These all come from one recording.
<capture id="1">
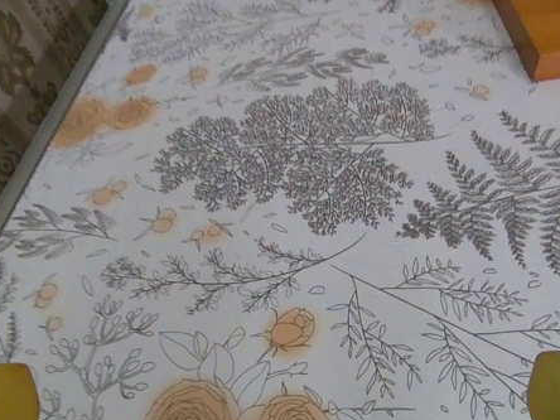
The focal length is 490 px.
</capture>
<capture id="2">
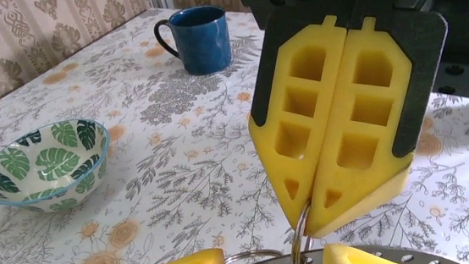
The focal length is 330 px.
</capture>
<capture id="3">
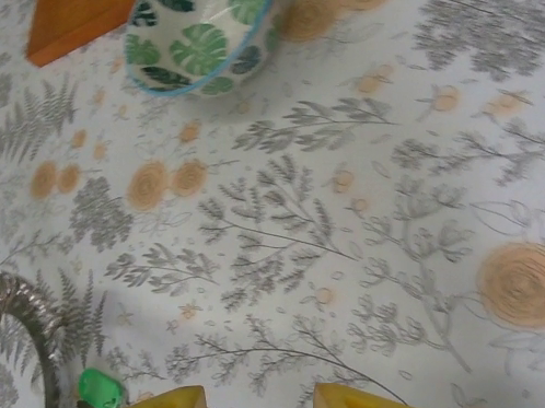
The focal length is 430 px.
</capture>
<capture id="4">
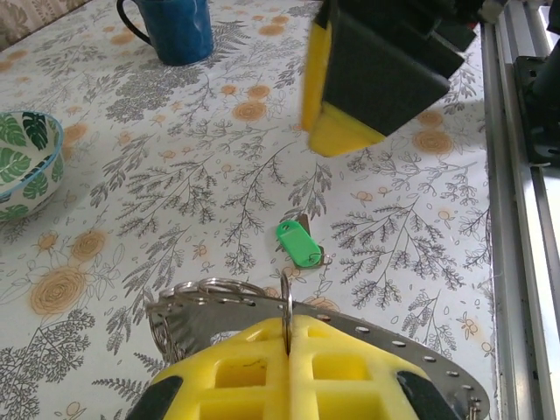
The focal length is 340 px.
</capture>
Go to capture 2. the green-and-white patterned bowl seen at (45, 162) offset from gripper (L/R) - 10.2 in left
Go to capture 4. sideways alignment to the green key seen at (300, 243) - 0.4 in right
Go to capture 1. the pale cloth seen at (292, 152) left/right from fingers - 0.3 in right
